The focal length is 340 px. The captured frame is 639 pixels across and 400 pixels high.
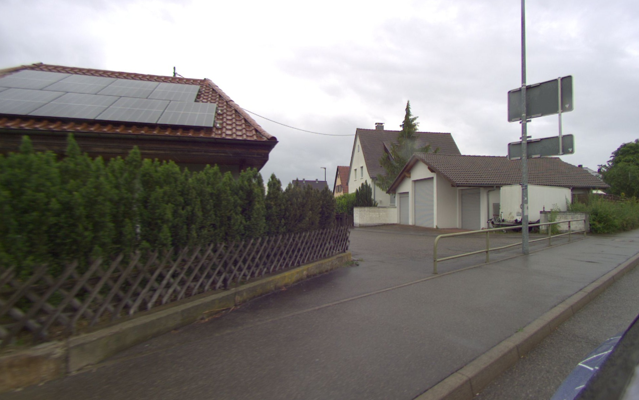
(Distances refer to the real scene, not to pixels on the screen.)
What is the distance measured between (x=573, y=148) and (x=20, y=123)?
12.1m

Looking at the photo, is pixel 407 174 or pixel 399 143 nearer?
pixel 407 174

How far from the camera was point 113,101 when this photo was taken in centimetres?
717

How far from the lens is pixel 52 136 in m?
5.89

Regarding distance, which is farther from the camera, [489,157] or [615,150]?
[615,150]

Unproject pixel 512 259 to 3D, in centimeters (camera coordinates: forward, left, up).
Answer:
(809, -456, -134)

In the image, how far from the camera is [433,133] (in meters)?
39.8

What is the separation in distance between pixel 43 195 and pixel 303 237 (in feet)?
12.7

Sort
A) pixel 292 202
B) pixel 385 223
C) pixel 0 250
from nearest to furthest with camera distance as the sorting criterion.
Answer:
pixel 0 250 < pixel 292 202 < pixel 385 223

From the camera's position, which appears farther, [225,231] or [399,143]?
[399,143]

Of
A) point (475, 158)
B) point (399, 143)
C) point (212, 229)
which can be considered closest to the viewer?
point (212, 229)

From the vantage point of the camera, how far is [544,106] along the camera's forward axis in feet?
30.5

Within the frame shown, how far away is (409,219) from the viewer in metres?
27.0

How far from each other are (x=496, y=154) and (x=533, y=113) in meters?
17.2

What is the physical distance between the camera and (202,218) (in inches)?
175

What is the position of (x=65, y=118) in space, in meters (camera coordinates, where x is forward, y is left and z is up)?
(6.13, 4.64, 1.42)

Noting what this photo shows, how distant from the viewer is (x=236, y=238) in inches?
192

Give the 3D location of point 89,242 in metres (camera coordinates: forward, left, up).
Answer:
(3.18, 2.16, -0.38)

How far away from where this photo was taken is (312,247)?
704 cm

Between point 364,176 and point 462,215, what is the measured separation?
49.8 ft

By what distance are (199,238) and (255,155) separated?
9.16ft

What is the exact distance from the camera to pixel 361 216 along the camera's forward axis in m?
29.1

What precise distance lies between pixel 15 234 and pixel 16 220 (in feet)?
0.38
